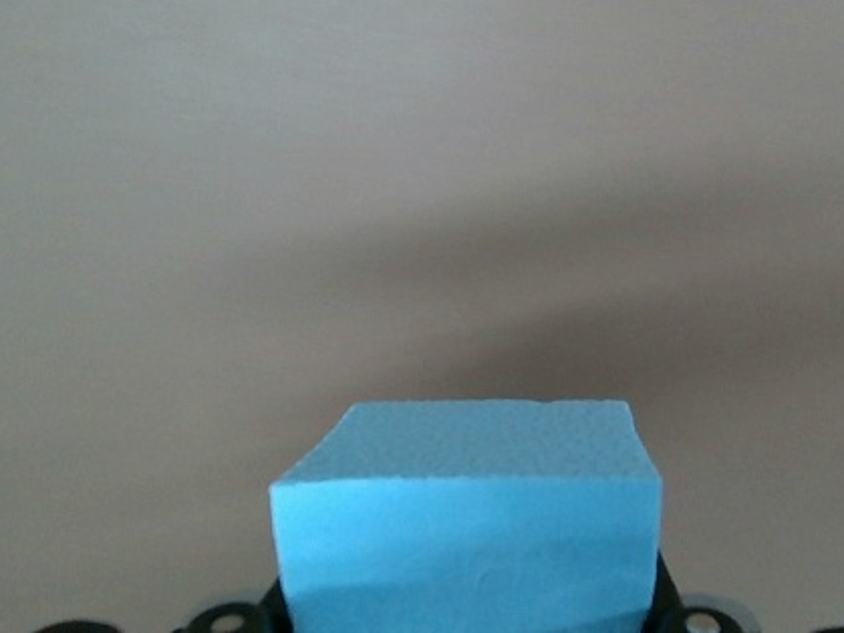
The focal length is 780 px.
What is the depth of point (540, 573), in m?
0.118
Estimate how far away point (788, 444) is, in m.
0.368
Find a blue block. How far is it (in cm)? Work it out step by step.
Location: (468, 543)
Edge pixels: (278, 565), (655, 565)
Size in the image = 655 - 278 = 377 px
True size ≈ 5.7 cm
Distance from the camera = focal length * true size / size in the image = 780 * 5.7 / 377 = 11.8 cm
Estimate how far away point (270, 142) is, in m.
0.322
